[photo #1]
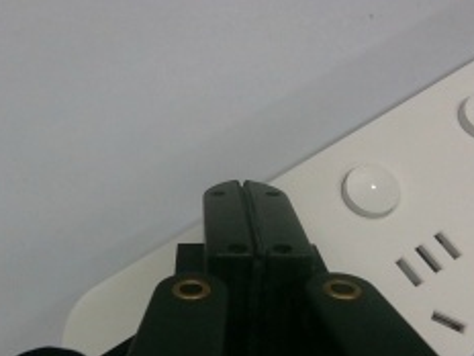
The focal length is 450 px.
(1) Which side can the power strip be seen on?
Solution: right
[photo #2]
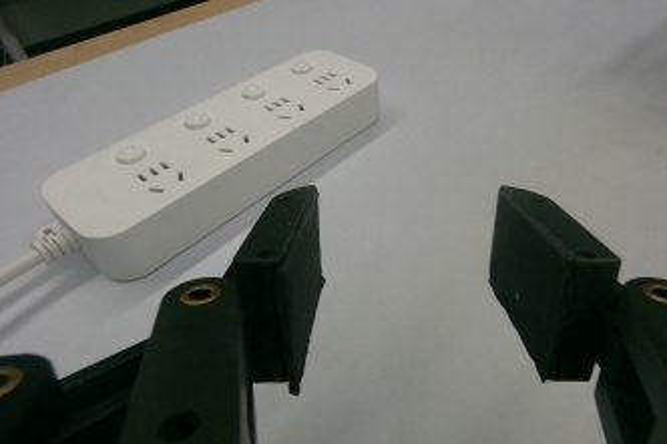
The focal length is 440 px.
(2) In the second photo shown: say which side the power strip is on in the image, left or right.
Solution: left
